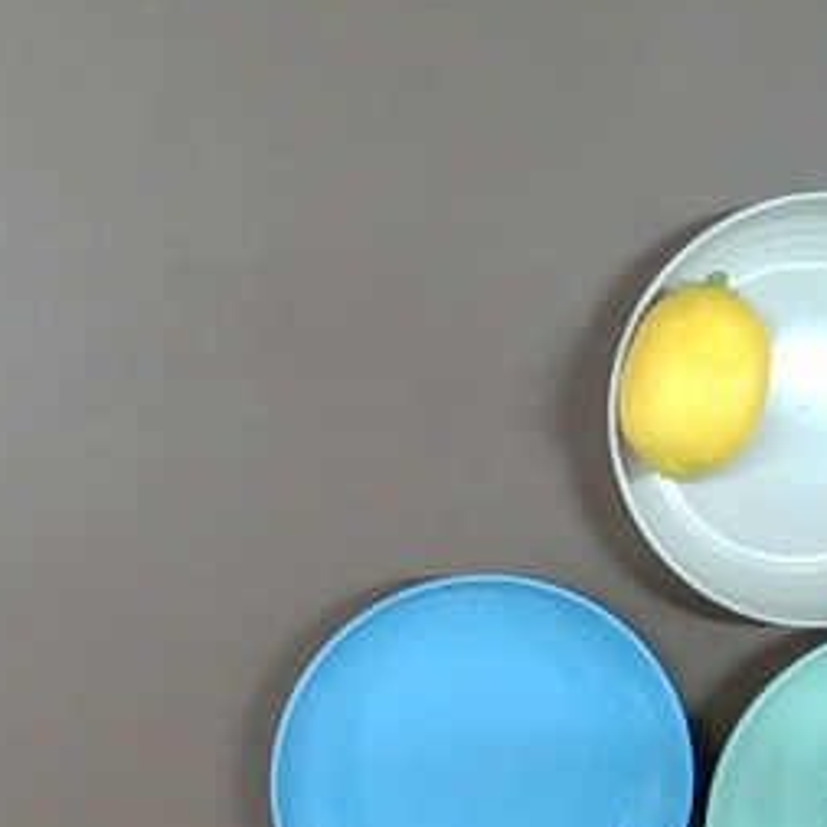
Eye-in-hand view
Tell me the width of the lemon in the real world. (in mm) Reply in plain English. Answer: Just about 60 mm.
dist the blue plate at [485, 750] to the lemon at [694, 371] (mm)? Reply in plain English. Answer: I get 202 mm.
